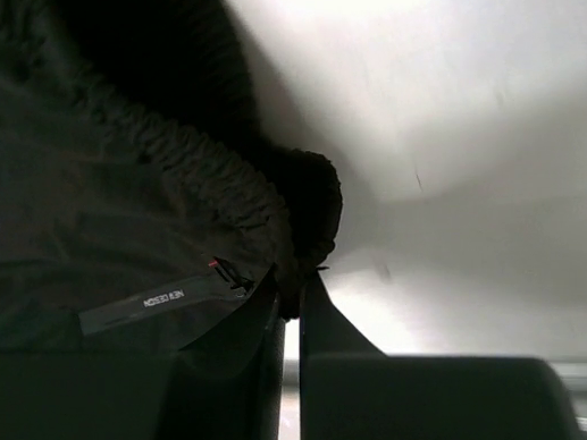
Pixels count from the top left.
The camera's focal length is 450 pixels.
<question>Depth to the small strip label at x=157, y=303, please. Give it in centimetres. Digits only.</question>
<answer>22.8</answer>
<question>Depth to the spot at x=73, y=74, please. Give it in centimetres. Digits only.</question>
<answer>15.4</answer>
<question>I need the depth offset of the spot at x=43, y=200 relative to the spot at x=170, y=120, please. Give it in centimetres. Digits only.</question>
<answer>6.8</answer>
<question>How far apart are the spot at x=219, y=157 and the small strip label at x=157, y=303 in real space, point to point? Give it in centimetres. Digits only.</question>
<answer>11.1</answer>
